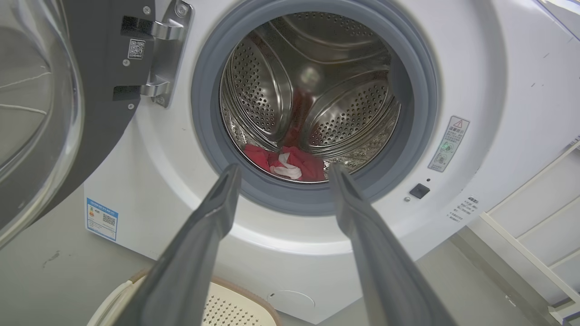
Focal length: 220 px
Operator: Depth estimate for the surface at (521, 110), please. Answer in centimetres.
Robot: 25.5 centimetres
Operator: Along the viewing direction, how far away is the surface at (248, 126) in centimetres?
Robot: 74.8 centimetres
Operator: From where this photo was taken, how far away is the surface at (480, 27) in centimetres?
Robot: 23.1 centimetres
